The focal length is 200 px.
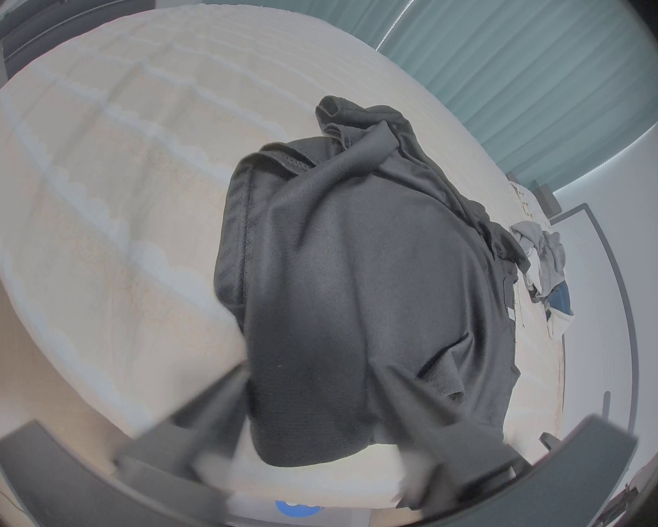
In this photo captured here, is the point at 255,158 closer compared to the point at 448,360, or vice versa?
the point at 255,158

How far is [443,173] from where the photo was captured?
0.25m

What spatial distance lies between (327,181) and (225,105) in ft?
0.42

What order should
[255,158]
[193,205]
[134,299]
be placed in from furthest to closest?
[255,158] > [193,205] > [134,299]

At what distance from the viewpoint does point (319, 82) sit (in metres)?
0.24

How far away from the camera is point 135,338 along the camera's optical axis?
0.229 feet

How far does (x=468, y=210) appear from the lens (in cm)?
27.1

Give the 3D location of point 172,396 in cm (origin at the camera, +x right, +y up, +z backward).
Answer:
(-7.6, -6.7, -7.0)

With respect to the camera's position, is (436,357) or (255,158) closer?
(255,158)

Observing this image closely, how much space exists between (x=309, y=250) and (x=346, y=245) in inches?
1.14

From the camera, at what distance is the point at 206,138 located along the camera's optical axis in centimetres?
12.4

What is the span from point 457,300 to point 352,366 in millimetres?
153

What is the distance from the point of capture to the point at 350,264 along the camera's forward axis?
0.14 meters

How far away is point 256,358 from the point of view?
90mm

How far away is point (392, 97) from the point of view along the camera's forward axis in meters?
0.36

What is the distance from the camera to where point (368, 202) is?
0.17 meters

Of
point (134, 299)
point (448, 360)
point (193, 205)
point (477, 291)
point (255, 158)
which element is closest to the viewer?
point (134, 299)

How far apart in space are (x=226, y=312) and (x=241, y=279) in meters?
0.02

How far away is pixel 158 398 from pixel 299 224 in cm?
12.6

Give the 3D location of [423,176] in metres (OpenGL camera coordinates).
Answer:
(0.129, 0.116, -0.245)

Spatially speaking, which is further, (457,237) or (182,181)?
(457,237)

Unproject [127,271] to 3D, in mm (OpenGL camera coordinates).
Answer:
(-107, -4, -76)

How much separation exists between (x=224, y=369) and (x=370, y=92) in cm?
46.3
